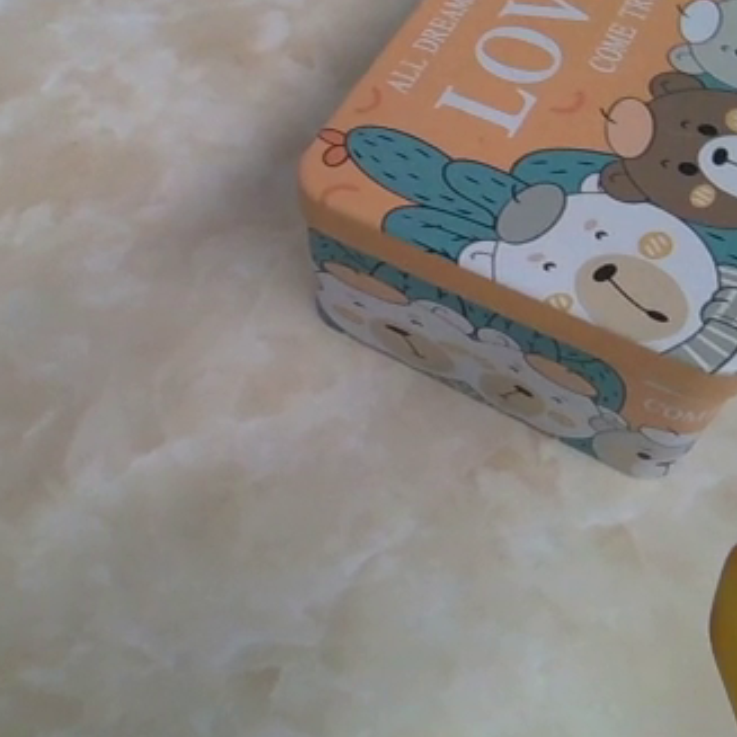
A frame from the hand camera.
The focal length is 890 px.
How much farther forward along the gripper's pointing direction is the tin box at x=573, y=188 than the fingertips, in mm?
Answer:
roughly 151 millimetres
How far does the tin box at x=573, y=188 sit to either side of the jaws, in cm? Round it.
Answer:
right by 8 centimetres
